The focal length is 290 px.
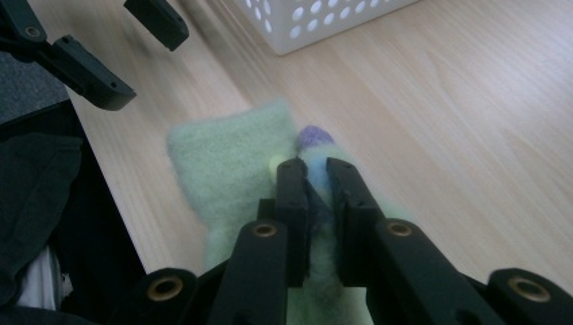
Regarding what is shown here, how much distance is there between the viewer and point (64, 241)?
0.778 feet

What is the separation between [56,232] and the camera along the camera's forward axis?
0.240 meters

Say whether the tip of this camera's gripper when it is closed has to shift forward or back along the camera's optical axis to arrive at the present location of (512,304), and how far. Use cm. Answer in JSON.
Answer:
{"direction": "back", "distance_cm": 6.1}

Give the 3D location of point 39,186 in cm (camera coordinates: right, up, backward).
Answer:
(-21.5, -2.1, -25.5)

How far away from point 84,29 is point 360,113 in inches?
8.90

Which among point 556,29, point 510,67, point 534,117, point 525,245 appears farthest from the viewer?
point 556,29

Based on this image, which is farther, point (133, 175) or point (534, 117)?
point (534, 117)

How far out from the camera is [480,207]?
7.44 inches

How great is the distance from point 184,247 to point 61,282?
154mm

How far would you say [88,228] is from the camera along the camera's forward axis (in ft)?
0.789

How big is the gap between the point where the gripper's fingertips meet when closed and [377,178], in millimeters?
96

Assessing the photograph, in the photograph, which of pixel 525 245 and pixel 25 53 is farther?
pixel 525 245

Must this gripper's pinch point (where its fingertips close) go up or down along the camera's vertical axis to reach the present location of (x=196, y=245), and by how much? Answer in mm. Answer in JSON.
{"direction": "down", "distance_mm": 41}

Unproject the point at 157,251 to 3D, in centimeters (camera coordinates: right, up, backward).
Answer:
(-7.3, -5.0, -16.6)

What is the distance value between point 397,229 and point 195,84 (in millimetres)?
187

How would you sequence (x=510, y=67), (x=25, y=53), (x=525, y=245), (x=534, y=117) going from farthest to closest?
(x=510, y=67), (x=534, y=117), (x=525, y=245), (x=25, y=53)

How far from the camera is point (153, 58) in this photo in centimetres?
22.3

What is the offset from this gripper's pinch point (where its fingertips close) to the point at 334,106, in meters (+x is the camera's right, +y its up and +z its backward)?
(0.027, 0.048, -0.103)

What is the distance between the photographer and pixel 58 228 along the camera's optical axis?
0.240 m

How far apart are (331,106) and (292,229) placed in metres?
0.153

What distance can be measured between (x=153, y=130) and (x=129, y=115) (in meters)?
0.022

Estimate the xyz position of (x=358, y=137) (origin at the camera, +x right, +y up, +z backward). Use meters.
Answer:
(0.051, 0.017, -0.206)

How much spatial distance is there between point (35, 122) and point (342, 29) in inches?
14.90

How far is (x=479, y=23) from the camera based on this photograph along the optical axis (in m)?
0.263

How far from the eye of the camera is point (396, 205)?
186mm

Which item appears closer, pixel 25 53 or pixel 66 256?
pixel 25 53

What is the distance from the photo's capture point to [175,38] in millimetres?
205
